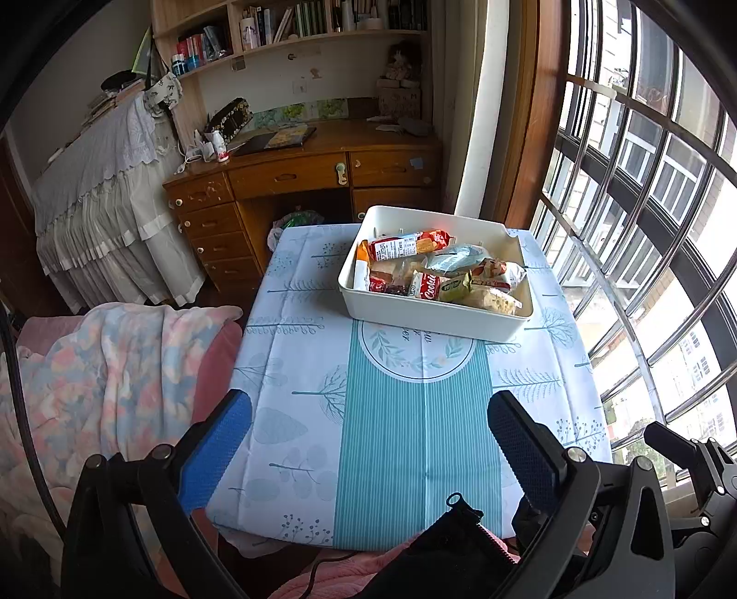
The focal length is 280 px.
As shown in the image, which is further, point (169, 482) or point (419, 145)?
point (419, 145)

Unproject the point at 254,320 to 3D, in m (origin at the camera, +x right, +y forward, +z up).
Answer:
(-0.214, 0.519, -0.015)

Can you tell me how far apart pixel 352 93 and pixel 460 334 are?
1333mm

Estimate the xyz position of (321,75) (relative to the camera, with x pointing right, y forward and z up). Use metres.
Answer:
(-0.221, 1.029, 1.170)

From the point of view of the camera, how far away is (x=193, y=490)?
0.209 ft

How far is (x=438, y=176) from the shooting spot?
96.9 cm

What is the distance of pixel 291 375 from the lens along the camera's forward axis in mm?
443

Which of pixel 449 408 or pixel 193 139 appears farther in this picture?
pixel 193 139

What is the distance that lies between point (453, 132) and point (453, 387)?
0.733 metres

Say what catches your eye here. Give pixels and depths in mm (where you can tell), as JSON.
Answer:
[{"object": "long red-and-white biscuit pack", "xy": [410, 244], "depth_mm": 522}, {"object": "red cookie pack", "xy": [426, 286], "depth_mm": 477}, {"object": "blue-and-white leaf-print cloth", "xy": [406, 429], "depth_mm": 382}, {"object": "white plastic bin", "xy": [433, 318], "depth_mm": 436}, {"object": "pastel blanket", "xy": [92, 369]}, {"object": "barred window", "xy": [645, 231]}]

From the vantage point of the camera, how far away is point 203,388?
1.954 ft

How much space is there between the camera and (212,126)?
3.216 feet

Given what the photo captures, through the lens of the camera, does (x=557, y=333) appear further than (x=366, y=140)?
No

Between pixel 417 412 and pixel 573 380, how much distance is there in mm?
293

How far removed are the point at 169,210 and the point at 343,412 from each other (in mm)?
1338

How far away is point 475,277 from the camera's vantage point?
440mm

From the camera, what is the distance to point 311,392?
425 mm

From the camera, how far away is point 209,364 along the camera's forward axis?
2.063ft
